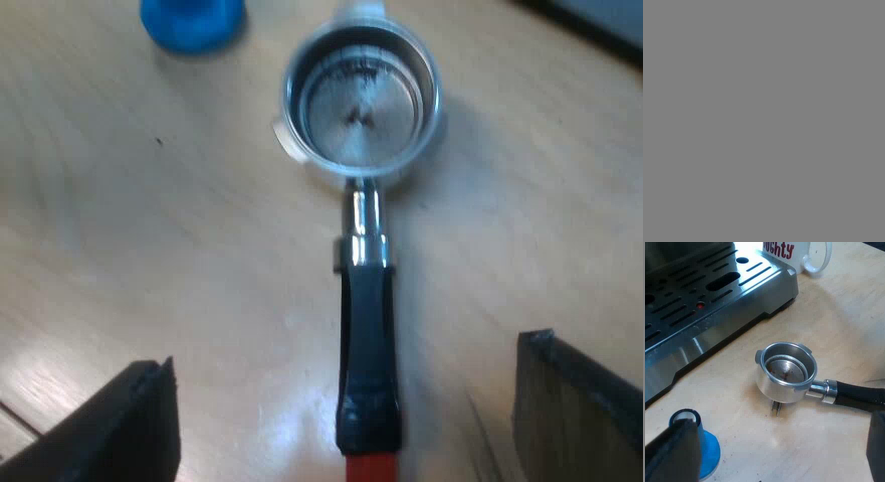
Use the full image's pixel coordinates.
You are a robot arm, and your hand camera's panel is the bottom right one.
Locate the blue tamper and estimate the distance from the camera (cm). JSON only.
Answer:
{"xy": [707, 447], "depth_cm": 28.5}

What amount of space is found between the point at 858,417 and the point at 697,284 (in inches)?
10.14

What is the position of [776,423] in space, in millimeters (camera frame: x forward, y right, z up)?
(331, 12, -67)

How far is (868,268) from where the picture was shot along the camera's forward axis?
0.565 m

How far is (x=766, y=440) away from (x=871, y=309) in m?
0.288

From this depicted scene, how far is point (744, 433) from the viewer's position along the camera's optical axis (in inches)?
12.61

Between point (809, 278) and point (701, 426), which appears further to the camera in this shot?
point (809, 278)

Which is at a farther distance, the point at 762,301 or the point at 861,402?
the point at 762,301

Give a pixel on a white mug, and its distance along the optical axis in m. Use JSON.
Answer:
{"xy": [804, 254], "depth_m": 0.510}

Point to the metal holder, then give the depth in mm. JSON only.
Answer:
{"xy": [786, 372], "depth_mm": 323}

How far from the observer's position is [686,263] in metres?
0.427

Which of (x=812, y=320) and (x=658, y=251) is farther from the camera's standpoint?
(x=812, y=320)

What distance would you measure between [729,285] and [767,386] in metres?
0.168

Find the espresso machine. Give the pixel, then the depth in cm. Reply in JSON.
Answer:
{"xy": [687, 317], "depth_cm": 35.7}

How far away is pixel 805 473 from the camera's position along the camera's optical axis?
295mm

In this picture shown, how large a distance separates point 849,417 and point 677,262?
0.306 metres

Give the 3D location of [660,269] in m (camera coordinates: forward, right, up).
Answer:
(0.411, -0.137, 0.122)

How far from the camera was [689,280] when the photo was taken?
402mm

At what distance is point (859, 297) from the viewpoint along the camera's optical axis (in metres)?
0.502

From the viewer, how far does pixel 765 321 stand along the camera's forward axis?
44.5 centimetres

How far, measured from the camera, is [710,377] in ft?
1.207
